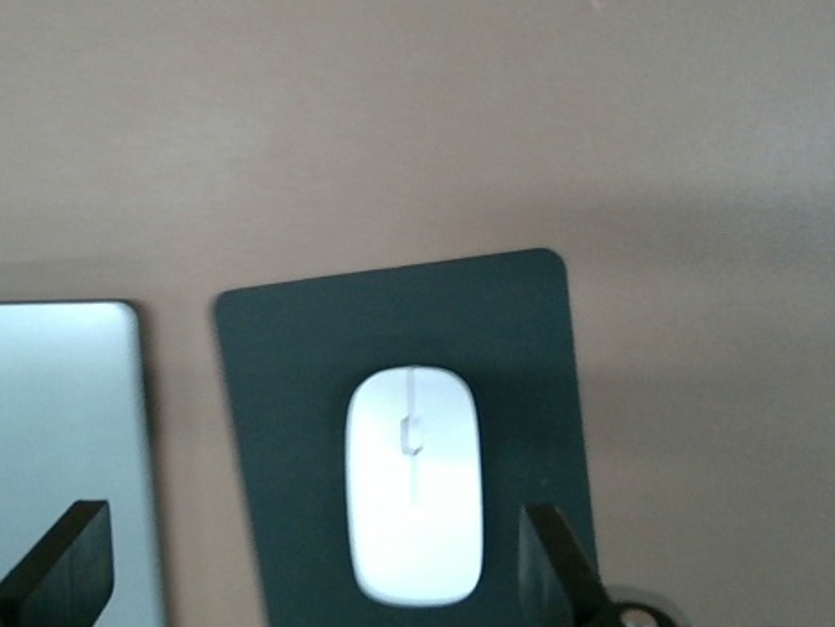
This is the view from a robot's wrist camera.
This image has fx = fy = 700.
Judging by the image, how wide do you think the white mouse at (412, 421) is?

Close to 5.9 cm.

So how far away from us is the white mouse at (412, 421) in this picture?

Maybe 30.8 cm.

